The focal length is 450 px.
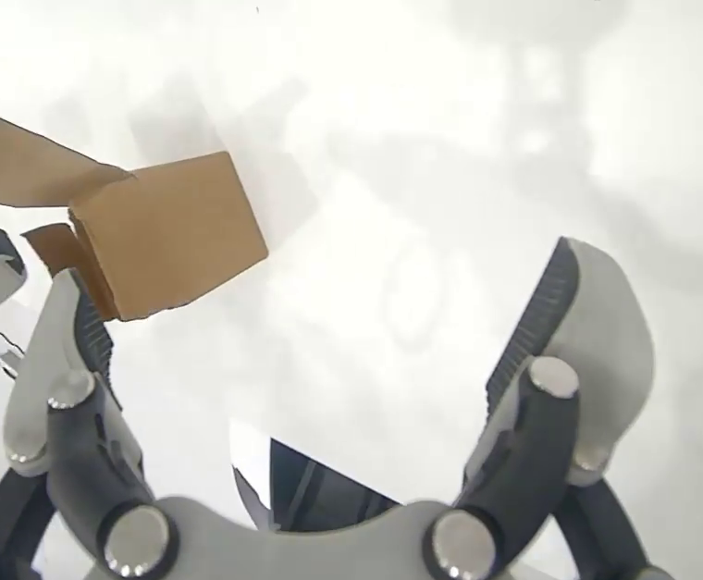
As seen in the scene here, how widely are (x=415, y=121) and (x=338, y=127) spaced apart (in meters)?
0.045

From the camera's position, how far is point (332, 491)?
0.951 meters

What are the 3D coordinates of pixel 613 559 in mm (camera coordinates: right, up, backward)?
(43, -44, -80)

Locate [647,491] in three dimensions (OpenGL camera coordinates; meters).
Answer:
(0.160, -0.108, -0.264)

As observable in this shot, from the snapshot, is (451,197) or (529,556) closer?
(451,197)

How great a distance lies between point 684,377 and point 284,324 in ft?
0.745

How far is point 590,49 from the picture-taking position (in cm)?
18.7

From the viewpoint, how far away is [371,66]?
224mm

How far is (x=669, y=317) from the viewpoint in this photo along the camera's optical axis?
0.221 metres

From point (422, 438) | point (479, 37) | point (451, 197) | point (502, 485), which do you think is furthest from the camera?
point (422, 438)

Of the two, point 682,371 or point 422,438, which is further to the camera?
point 422,438

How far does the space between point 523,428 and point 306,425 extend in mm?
307

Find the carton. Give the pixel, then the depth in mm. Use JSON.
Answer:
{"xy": [174, 228], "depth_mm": 247}

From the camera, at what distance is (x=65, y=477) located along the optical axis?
0.220 ft

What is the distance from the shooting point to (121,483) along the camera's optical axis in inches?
2.63

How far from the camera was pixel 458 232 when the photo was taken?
0.245 m

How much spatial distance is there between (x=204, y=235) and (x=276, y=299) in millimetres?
79

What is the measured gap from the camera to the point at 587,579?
8.0 centimetres
